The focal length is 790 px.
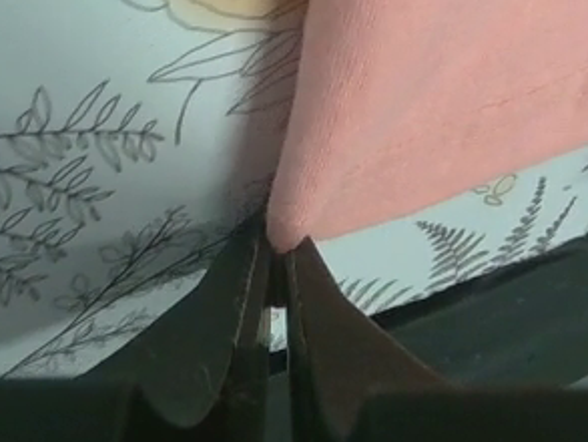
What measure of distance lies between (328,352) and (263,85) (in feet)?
0.165

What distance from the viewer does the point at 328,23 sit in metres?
0.112

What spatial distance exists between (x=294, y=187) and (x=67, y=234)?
3.8 cm

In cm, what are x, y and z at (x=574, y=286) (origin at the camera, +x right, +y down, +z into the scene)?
(10.4, 2.4, 29.6)

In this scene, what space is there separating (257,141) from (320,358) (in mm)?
55

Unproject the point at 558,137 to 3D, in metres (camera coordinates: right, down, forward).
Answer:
(0.062, -0.020, 0.184)

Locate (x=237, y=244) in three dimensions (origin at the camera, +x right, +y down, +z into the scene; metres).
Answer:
(-0.009, 0.004, 0.133)

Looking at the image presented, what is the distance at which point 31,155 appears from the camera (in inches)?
4.22

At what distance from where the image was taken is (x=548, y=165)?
0.671 ft

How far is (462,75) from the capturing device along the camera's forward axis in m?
0.144

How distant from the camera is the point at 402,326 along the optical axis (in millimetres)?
229

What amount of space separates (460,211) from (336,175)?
0.226ft

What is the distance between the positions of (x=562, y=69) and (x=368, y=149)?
2.08 inches

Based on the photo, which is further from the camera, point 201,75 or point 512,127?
point 512,127

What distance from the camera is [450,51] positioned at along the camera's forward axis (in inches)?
5.26

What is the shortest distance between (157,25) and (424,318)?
15.5 cm

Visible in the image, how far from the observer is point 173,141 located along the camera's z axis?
12.1cm

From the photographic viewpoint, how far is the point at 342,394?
0.246ft

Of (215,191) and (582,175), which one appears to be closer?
(215,191)

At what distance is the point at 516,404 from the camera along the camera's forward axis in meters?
0.034

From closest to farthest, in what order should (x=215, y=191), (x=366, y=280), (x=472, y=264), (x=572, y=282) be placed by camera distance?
(x=215, y=191) → (x=366, y=280) → (x=472, y=264) → (x=572, y=282)

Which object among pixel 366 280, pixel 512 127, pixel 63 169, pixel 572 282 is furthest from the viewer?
pixel 572 282

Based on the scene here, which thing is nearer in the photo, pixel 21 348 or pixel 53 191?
pixel 53 191
